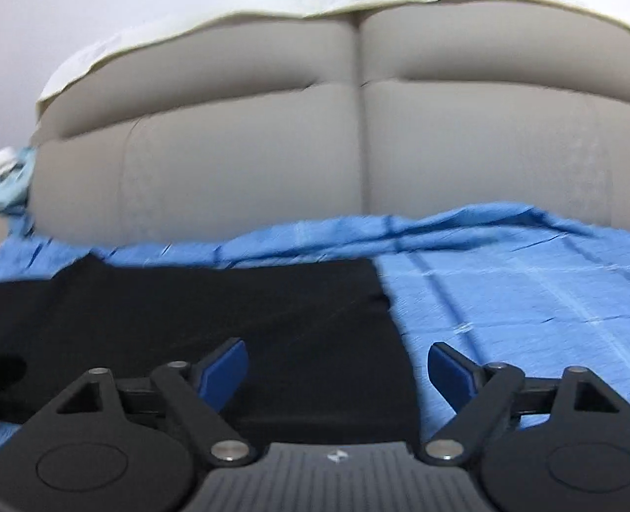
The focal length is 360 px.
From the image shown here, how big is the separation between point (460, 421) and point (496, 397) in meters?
0.015

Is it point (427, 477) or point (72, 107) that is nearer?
point (427, 477)

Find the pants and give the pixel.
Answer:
(245, 316)

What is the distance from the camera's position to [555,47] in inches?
16.94

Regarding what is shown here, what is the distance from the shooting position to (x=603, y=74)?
0.420m

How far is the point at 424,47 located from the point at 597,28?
0.345 metres

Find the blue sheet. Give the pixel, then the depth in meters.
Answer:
[565, 311], 0.223 meters

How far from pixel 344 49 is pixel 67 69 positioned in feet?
1.873

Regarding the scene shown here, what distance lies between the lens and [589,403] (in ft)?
0.226

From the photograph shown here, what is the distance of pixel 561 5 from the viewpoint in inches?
16.75

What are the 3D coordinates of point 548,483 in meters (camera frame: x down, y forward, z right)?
(0.036, 0.041, 0.036)

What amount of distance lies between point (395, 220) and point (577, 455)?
396mm

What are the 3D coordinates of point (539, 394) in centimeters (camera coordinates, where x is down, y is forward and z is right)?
(3.6, 7.9, 5.8)

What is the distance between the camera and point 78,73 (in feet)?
1.809

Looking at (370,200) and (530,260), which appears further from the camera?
(370,200)

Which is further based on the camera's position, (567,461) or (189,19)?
(189,19)

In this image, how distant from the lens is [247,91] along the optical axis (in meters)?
0.523

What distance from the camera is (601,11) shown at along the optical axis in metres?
0.411

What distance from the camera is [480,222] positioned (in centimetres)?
41.6
